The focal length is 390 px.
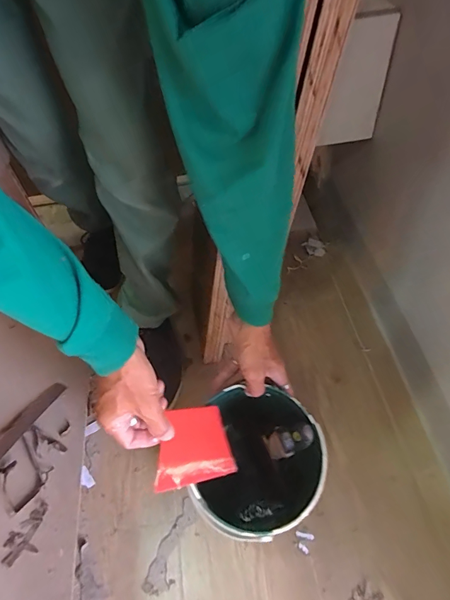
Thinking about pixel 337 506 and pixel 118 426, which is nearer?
pixel 118 426

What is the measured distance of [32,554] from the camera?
0.632 meters

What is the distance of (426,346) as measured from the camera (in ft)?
2.259

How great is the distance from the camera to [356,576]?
1.946 ft

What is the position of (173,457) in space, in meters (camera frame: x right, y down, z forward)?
(-0.058, 0.177, 0.443)

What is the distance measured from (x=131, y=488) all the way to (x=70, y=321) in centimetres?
45.8

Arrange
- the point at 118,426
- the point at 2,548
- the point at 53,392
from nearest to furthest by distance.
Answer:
the point at 118,426 → the point at 2,548 → the point at 53,392

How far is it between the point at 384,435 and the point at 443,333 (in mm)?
216

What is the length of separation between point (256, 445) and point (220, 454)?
0.213 meters

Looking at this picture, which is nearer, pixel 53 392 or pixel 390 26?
pixel 390 26

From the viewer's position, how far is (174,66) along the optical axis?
10.89 inches

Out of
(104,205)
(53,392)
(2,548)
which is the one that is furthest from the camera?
(53,392)

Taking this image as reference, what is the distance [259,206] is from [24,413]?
67.1cm

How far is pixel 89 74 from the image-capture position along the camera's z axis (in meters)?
0.416

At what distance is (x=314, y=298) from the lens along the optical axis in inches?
35.95

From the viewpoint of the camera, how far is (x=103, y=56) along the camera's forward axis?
405mm

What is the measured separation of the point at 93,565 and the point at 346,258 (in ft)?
2.653

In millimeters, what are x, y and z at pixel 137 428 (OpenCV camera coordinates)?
(-98, 143, 439)

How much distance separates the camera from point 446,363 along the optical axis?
0.644m

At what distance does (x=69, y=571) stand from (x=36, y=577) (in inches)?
1.92

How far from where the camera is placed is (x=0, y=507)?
68.0cm

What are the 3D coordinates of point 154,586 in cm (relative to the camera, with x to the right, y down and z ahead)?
(-10.7, 43.5, 59.9)
